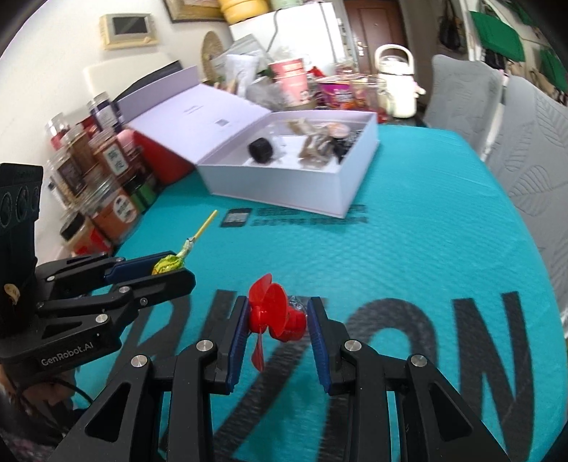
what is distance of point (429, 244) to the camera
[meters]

0.190 meters

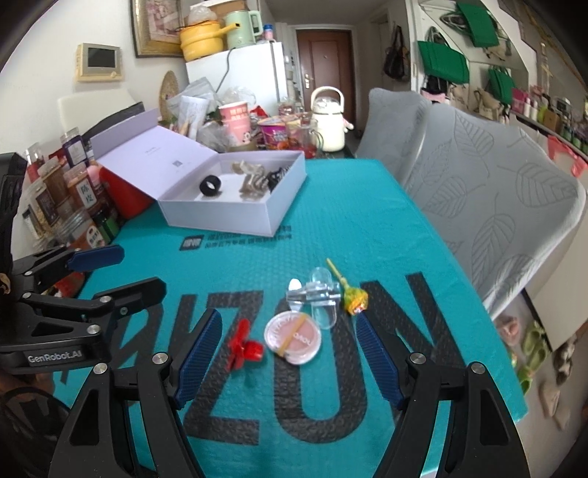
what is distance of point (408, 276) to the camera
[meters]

0.252 meters

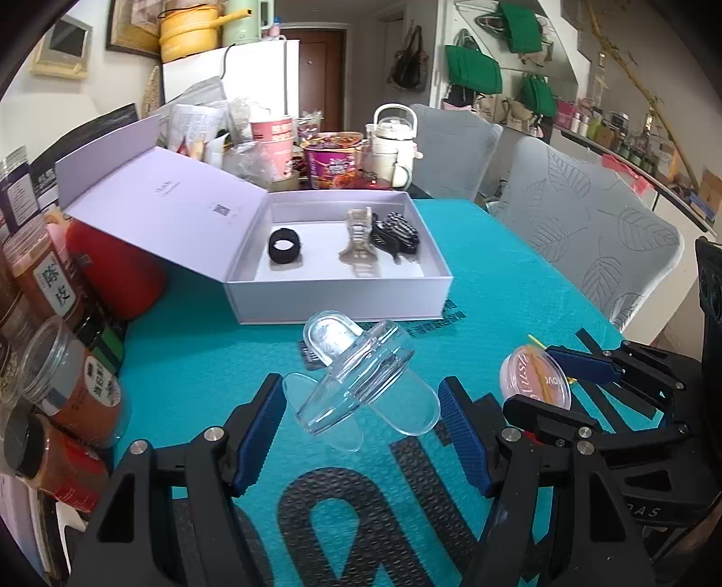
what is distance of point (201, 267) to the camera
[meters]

0.232 meters

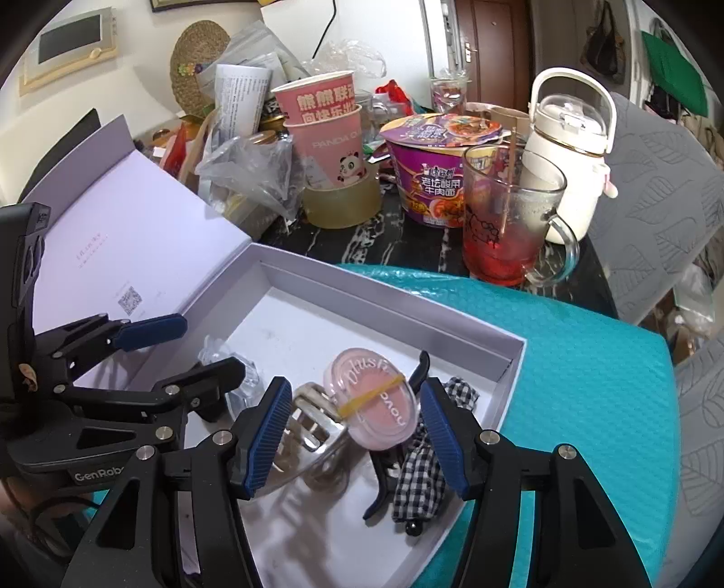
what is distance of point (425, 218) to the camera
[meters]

0.292 meters

